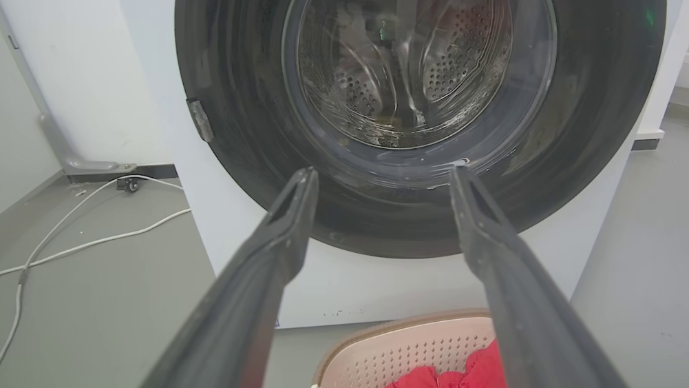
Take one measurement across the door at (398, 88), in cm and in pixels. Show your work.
True size ≈ 49.1 cm
Edges: (184, 88), (646, 88)
Size in the image = 646 − 184 = 462 px
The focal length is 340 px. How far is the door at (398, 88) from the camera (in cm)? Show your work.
Distance from the camera = focal length × true size / size in the image = 340 × 49.1 / 462 = 36.1 cm
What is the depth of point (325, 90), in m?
0.432
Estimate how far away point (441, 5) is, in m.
0.393
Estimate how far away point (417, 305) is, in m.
0.592
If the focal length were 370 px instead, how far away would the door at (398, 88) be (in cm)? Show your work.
Distance from the camera = focal length × true size / size in the image = 370 × 49.1 / 462 = 39.3 cm
